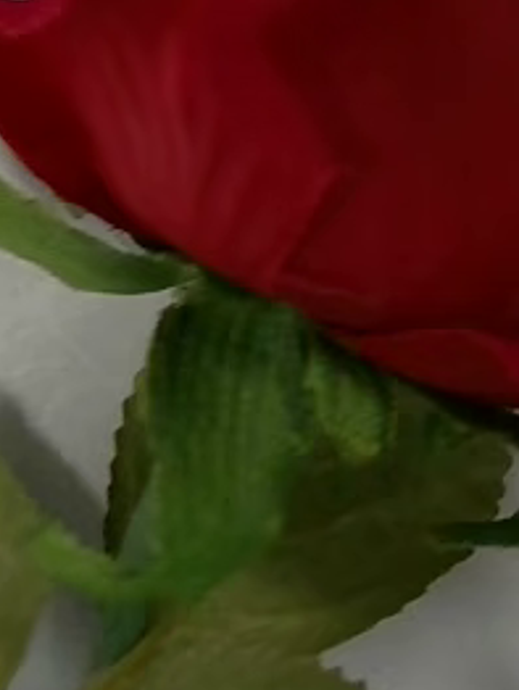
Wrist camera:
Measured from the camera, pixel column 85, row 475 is 12.7 cm away.
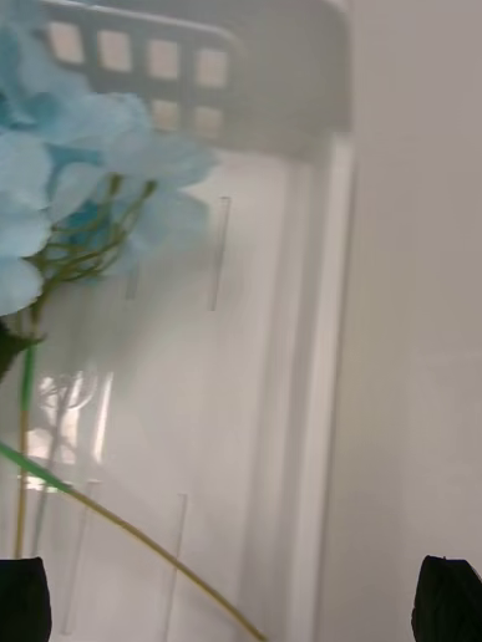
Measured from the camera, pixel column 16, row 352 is 25.8 cm away.
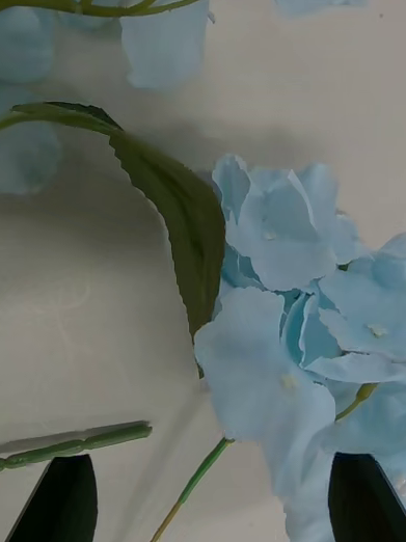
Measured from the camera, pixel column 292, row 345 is 11.7 cm away.
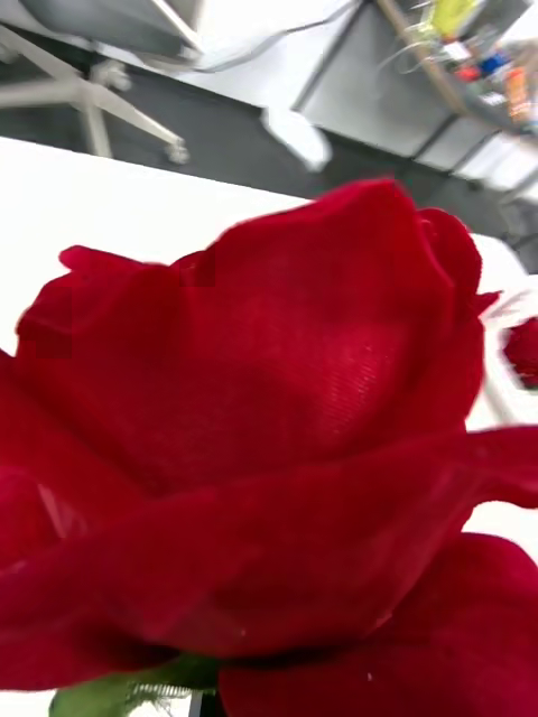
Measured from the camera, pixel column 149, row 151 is 165.2 cm away.
